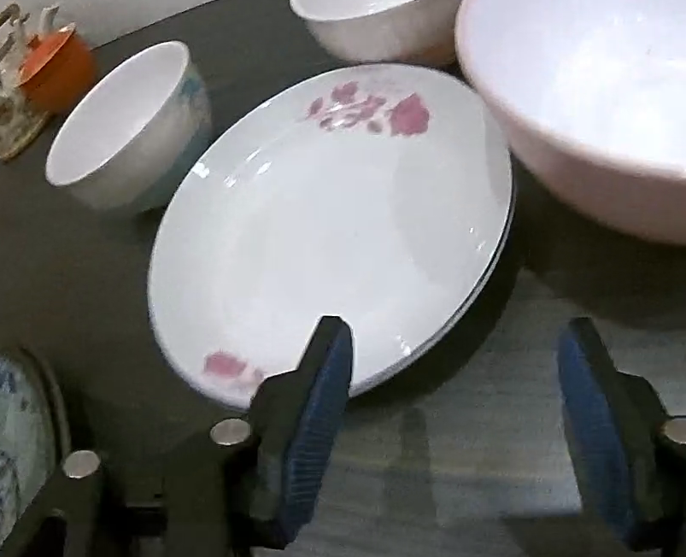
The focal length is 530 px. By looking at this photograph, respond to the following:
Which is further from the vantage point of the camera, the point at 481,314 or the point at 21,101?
the point at 21,101

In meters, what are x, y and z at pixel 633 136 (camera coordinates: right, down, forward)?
(0.108, -0.052, 0.171)

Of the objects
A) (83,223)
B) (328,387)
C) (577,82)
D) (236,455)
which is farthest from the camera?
(83,223)

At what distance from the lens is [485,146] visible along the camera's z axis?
0.655ft

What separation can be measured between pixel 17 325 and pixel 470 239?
0.32 m

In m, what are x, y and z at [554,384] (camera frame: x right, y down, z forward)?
(0.067, 0.037, 0.161)

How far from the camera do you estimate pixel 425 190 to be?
216 millimetres

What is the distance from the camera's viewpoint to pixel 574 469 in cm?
14.2

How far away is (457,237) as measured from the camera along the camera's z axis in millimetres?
198

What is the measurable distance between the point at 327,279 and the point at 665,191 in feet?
0.47

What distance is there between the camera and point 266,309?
0.22 metres

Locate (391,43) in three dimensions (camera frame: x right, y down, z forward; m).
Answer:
(0.020, -0.108, 0.227)

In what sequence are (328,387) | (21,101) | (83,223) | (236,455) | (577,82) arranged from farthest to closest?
(21,101), (83,223), (577,82), (328,387), (236,455)

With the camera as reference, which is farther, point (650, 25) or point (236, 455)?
point (650, 25)

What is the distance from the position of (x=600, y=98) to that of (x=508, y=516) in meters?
0.15

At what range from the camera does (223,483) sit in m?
0.07

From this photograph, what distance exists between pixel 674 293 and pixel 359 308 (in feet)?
0.38

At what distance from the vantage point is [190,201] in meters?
0.25

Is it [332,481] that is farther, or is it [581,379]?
[332,481]

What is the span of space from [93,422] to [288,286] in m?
0.13

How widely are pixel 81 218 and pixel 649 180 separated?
1.187 ft

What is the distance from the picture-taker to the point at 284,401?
0.303ft

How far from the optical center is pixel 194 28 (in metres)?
0.45
